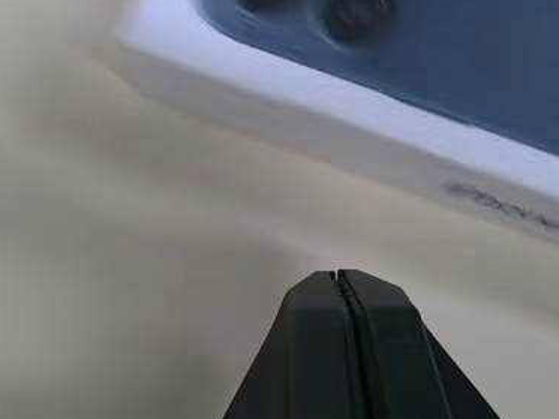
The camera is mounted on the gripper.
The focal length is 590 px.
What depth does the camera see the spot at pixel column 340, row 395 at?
6.4 centimetres.
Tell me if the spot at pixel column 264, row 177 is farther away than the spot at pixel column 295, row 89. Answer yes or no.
Yes.
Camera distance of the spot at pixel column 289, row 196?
13.0 centimetres.
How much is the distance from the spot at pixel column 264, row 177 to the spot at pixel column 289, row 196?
0.7 centimetres.
